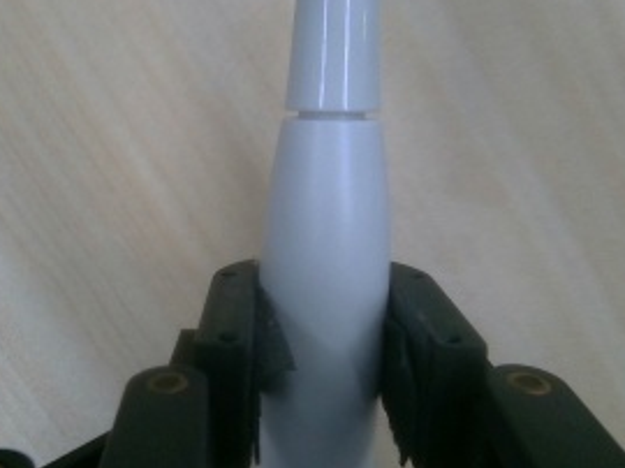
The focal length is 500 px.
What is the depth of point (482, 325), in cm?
15.3
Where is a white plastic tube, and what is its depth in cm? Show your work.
Position in the image: (327, 237)
Edge pixels: (260, 266), (387, 266)
Apparent size = 387 − 260 = 127 px
Real size ≈ 2.3 cm
Distance from the camera = focal length × real size ÷ apparent size = 500 × 2.3 ÷ 127 = 9.1 cm
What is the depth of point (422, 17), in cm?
14.3
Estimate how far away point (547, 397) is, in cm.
6.6
